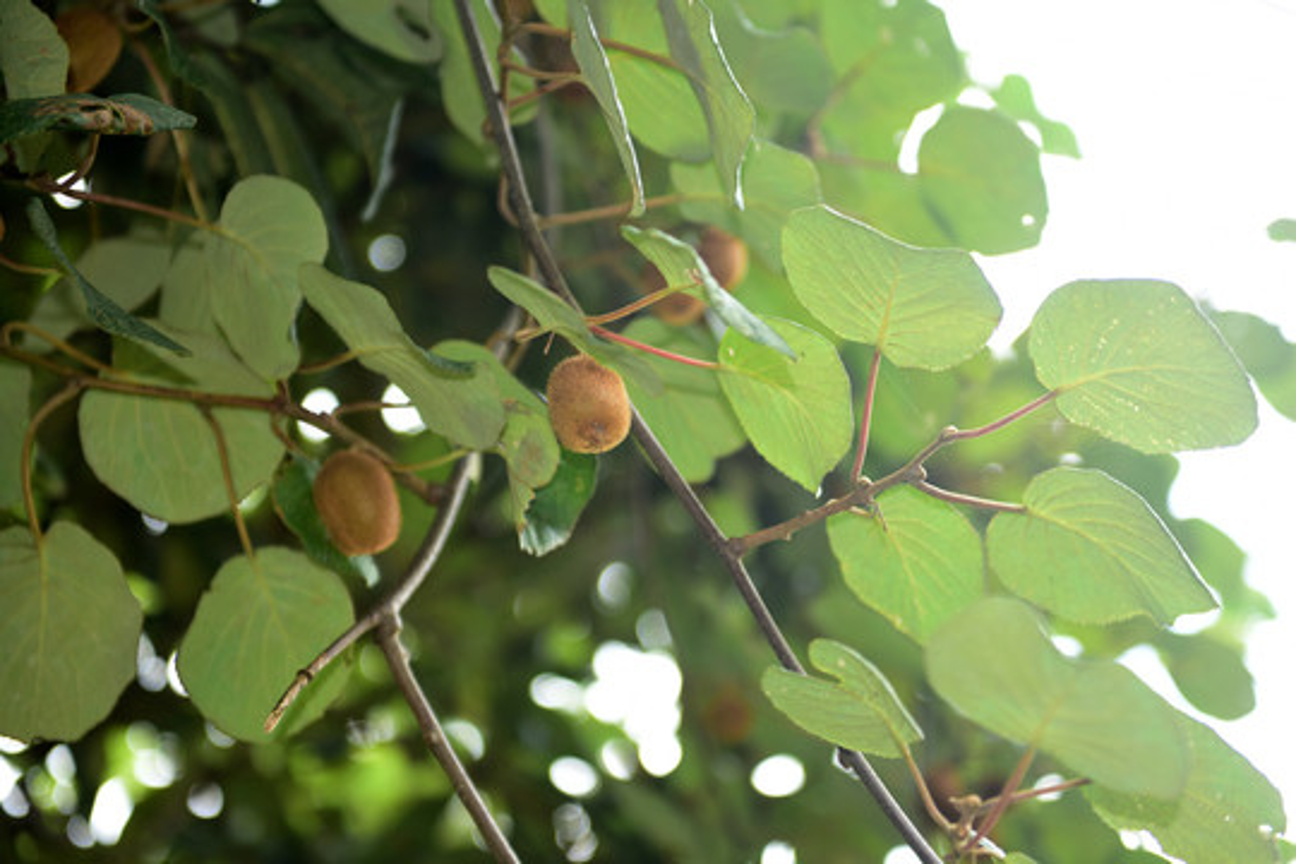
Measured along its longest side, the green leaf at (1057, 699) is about 11 centimeters.
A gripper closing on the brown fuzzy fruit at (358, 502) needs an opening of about 4 centimeters.
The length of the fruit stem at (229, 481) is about 8 centimeters.
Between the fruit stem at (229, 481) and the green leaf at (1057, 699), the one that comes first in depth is the green leaf.
